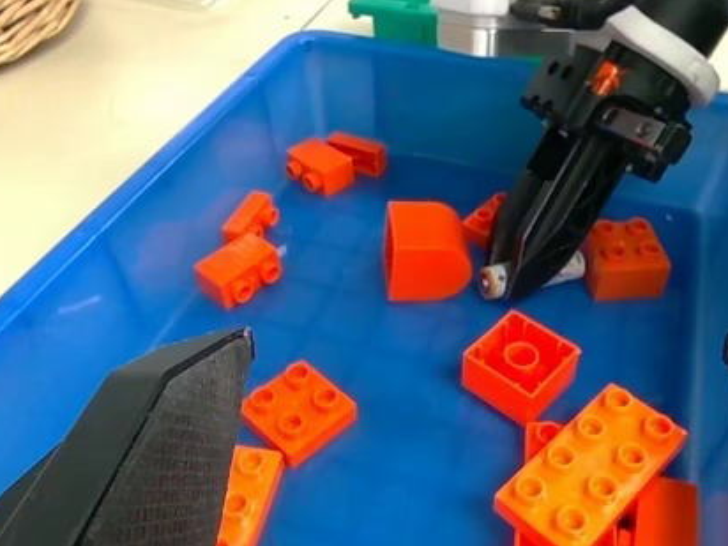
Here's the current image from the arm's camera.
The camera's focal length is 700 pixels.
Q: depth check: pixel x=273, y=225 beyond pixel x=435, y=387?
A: yes
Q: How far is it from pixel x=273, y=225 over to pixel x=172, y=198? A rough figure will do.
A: approximately 6 centimeters
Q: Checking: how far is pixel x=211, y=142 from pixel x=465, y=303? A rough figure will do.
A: approximately 12 centimeters
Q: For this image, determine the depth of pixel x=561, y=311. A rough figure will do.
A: approximately 28 centimeters
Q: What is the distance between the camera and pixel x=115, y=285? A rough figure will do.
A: approximately 25 centimeters
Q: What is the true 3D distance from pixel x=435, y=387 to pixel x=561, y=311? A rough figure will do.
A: approximately 7 centimeters
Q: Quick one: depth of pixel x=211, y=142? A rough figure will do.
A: approximately 29 centimeters
